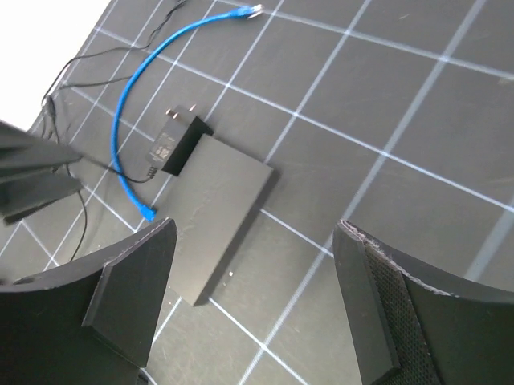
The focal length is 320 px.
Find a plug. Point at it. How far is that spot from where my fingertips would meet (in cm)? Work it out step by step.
Where the fingertips would meet: pixel (252, 230), depth ~ 14.9 cm
Plug: pixel (170, 151), depth ~ 34.6 cm
Forward = object depth - fingertip depth = 34.6 - 14.9 = 19.7 cm
Right of the fingertips ~ -9.3 cm
Down from the fingertips ~ -6.2 cm
Straight-line distance = sqrt(forward**2 + right**2 + down**2) = sqrt(19.7**2 + (-9.3)**2 + (-6.2)**2) = 22.6 cm
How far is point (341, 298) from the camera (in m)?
0.281
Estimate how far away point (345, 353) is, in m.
0.268
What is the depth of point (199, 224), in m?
0.327
